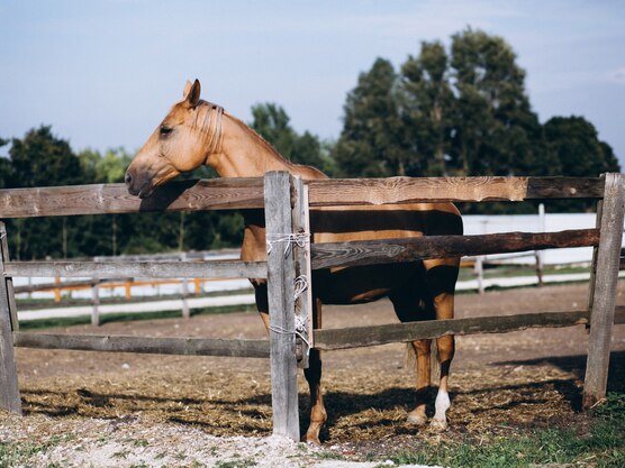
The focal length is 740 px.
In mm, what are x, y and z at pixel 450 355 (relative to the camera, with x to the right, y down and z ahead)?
(1189, 1048, 6373)

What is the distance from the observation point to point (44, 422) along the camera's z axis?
582cm

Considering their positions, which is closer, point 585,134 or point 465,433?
point 465,433

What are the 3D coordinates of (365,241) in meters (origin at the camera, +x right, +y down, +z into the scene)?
(0.37, 0.05, 5.14)

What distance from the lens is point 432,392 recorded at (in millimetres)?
7478

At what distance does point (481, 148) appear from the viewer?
52518 mm

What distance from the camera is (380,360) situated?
10.4m

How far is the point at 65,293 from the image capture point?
25.3 m

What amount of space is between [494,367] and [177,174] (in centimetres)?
521

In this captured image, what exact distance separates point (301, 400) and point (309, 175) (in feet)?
8.48

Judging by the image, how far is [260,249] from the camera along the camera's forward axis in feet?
18.0

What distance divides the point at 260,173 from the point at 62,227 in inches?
982

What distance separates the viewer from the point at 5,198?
19.9 feet

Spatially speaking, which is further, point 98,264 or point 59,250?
point 59,250

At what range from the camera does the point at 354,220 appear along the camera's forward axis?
5.73 meters

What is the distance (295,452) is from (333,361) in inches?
237

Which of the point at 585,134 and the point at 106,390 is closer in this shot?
the point at 106,390

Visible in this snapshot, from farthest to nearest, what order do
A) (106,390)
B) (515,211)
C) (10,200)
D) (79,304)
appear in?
1. (515,211)
2. (79,304)
3. (106,390)
4. (10,200)

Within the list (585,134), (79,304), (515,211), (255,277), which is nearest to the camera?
(255,277)

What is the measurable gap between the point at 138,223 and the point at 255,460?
2741cm

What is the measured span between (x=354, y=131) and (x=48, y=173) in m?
36.2

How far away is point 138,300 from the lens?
666 inches

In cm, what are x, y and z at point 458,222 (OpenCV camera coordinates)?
(127, -10, 646)
